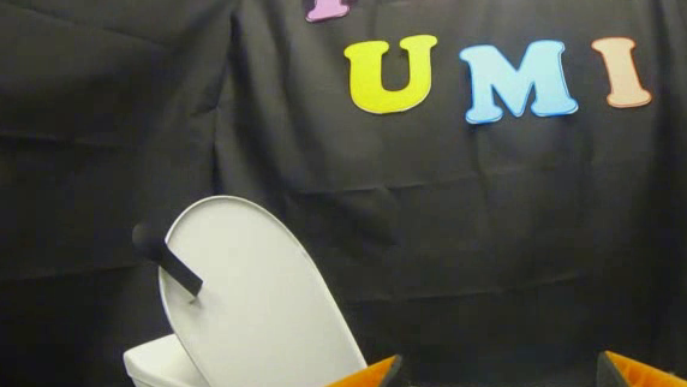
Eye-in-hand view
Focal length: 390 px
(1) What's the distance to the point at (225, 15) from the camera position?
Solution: The distance between the lens and the point at (225, 15) is 1334 mm.
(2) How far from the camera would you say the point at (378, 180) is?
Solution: The distance between the lens and the point at (378, 180) is 1202 mm.
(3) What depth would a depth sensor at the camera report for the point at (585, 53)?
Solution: Relative to the camera, the point at (585, 53) sits at a depth of 982 mm.
